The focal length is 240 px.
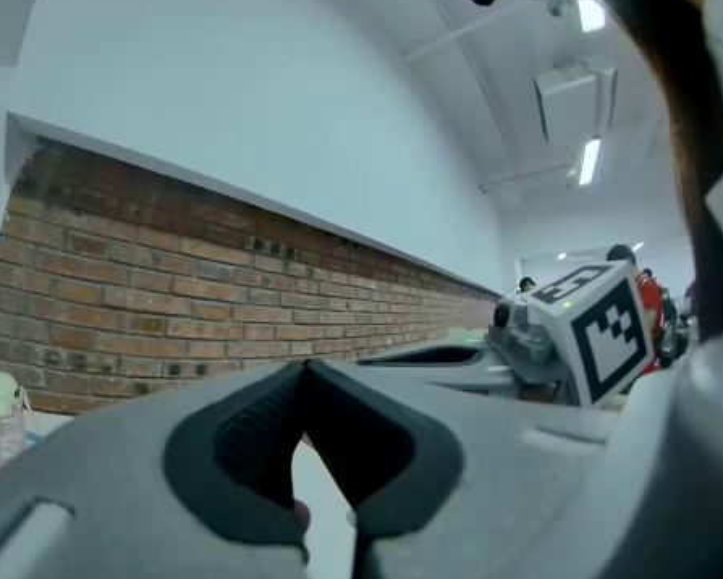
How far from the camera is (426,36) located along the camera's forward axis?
4.726ft

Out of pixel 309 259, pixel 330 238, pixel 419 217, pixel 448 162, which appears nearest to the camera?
pixel 309 259

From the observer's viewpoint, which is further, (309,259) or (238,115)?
(309,259)

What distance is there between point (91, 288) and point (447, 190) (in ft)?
7.581

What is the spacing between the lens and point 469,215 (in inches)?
102.27

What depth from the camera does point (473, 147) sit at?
3043 millimetres

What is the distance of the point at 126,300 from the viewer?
450 mm

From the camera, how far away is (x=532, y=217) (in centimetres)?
446.2

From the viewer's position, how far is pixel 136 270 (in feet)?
1.528

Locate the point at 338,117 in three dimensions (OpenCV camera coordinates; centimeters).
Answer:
(-7.0, -72.8, 87.9)

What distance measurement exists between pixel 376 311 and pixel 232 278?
81.1 cm

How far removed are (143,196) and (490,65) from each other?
3.108 m

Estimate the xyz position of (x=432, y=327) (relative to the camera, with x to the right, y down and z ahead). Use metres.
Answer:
(0.564, 0.305, 1.981)

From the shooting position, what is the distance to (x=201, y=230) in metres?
0.602

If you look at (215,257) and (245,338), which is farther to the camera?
(245,338)

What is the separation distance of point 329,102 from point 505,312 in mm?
1043

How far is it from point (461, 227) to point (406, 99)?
1255 mm

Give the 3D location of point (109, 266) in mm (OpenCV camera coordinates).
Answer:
(-615, -32, 407)

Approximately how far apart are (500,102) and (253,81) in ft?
10.063

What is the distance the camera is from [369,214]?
103.2 centimetres

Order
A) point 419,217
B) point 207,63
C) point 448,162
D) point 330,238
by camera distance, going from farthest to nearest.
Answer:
1. point 448,162
2. point 419,217
3. point 330,238
4. point 207,63

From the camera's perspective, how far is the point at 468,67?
5.784 feet

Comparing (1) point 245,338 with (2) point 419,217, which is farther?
(2) point 419,217
